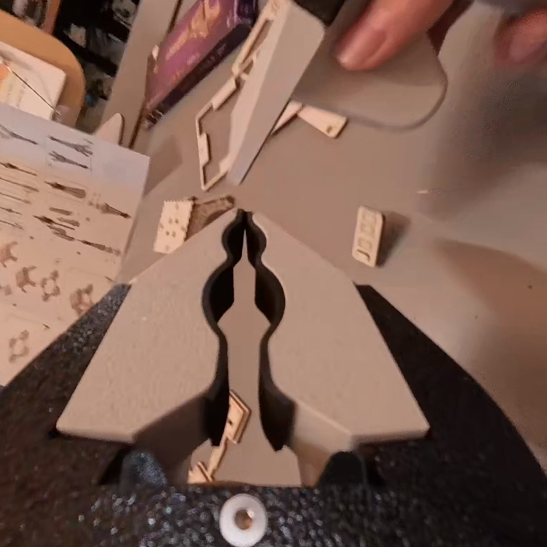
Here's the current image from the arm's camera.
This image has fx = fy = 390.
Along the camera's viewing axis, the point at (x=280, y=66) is 11.6 cm out.
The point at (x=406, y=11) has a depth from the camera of 10.4 cm.
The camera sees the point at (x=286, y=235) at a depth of 11.8 cm.
